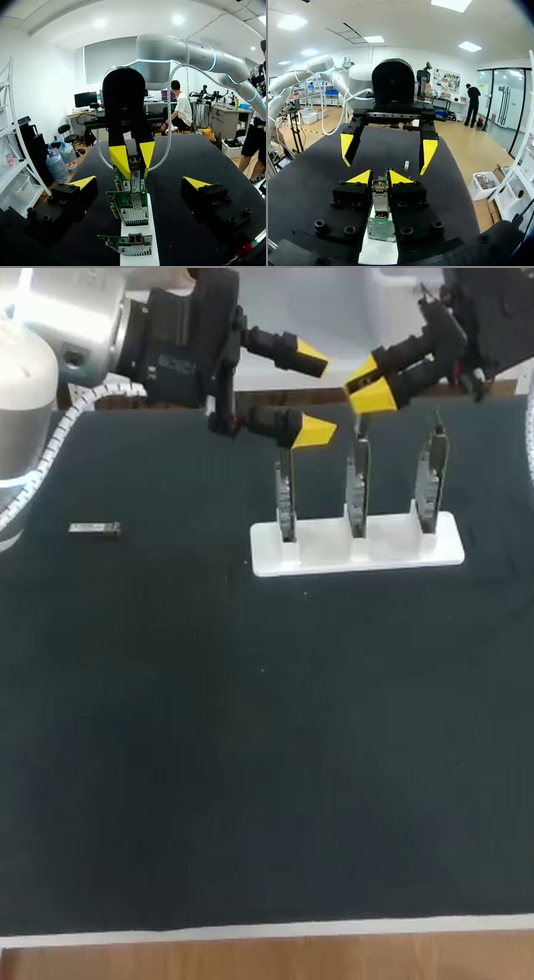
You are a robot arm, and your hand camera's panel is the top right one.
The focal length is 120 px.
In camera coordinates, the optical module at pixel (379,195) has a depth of 94 mm.
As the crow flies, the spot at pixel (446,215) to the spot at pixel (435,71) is 4574 mm.
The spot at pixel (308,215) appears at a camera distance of 166 mm.
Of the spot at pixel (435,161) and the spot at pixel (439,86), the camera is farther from the spot at pixel (439,86).
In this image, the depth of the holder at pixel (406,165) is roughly 425 mm.
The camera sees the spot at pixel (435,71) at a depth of 3856 mm.
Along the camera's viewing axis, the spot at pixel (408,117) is 191 mm out.
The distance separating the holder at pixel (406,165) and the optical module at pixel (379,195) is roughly 340 mm.
